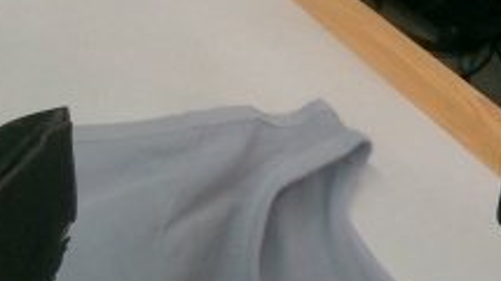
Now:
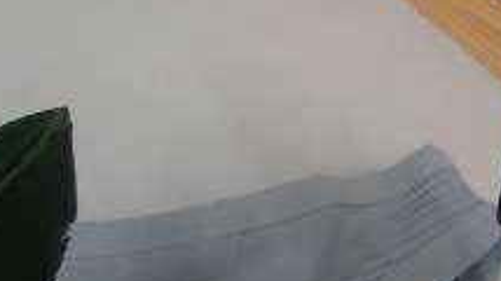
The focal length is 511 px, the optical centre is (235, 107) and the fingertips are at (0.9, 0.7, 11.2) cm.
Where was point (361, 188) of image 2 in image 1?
[275, 119]
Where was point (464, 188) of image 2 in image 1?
[338, 120]
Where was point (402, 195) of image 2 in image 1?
[300, 121]
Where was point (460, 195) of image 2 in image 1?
[335, 123]
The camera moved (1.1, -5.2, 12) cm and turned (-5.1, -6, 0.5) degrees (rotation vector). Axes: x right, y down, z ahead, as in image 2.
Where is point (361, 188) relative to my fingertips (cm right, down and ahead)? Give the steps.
Same point in image 1: (275, 119)
Lens distortion: small
Corrected for the turn = (275, 119) rotated by (5.1, 6, -0.5) degrees = (330, 73)
Disparity in y = 73 − 188 = -115 px
Pixels from centre = 73 − 107 = -34 px
Depth = (focal length × move down − pixels from centre × move ahead) ÷ disparity = (511 × (-5.2) − (-34) × 12) ÷ (-115) = (-2657.2 − (-408)) ÷ (-115) = -2249.2 ÷ (-115) = 19.6 cm
Right of the camera = (x − centre x) × depth ÷ focal length = (361 − 235) × 19.6 ÷ 511 = 4.8 cm
Down from the camera = (y − centre y) × depth ÷ focal length = (188 − 107) × 19.6 ÷ 511 = 3.1 cm
Offset = (right, down, depth) − fingertips = (4.8, 3.1, 19.6) − (0.9, 0.7, 11.2) = (3.9, 2.4, 8.4) cm
Would the fingertips close on that exact spot? no
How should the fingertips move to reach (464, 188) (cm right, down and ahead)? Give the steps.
Same point in image 1: (338, 120)
Lens distortion: small
Corrected for the turn = (338, 120) rotated by (5.1, 6, -0.5) degrees = (395, 73)
Disparity in y = 73 − 188 = -115 px
Pixels from centre = 73 − 107 = -34 px
Depth = (focal length × move down − pixels from centre × move ahead) ÷ disparity = (511 × (-5.2) − (-34) × 12) ÷ (-115) = (-2657.2 − (-408)) ÷ (-115) = -2249.2 ÷ (-115) = 19.6 cm
Right of the camera = (x − centre x) × depth ÷ focal length = (464 − 235) × 19.6 ÷ 511 = 8.8 cm
Down from the camera = (y − centre y) × depth ÷ focal length = (188 − 107) × 19.6 ÷ 511 = 3.1 cm
Offset = (right, down, depth) − fingertips = (8.8, 3.1, 19.6) − (0.9, 0.7, 11.2) = (7.9, 2.4, 8.4) cm
Would the fingertips close on that exact spot? no
